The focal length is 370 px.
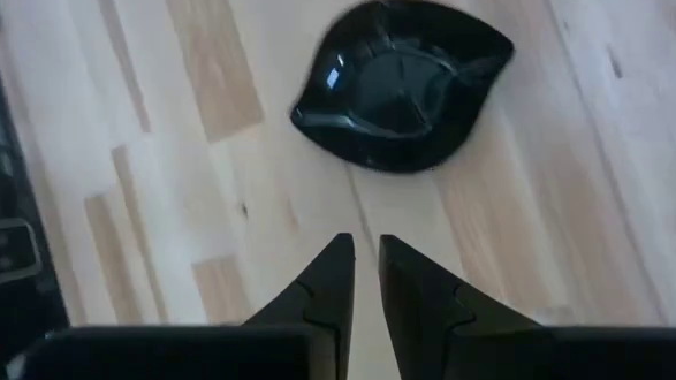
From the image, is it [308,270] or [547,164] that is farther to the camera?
[547,164]

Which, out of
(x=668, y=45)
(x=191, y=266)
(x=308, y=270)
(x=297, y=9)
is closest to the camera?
(x=308, y=270)

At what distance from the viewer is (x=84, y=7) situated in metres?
0.30

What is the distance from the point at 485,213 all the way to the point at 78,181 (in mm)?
321

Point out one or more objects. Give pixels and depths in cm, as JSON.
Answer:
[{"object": "leaf-shaped plate", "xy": [401, 82], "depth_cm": 18.6}]

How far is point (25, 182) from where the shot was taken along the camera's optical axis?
0.31 meters

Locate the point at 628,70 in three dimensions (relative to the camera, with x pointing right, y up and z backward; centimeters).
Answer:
(13.8, 5.7, -17.8)

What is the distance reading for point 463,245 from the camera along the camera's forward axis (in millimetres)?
206

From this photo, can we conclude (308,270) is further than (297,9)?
No

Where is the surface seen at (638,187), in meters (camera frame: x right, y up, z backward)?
(0.141, 0.001, -0.177)

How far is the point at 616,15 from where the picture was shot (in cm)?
17.9

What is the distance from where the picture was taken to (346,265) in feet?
0.27

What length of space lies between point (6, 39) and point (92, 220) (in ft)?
0.60

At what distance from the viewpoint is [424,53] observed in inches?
7.17

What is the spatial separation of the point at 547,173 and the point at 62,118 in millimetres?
370

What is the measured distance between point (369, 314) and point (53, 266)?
26.9 cm

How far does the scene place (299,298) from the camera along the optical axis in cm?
6.7

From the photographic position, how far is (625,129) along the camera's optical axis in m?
0.18
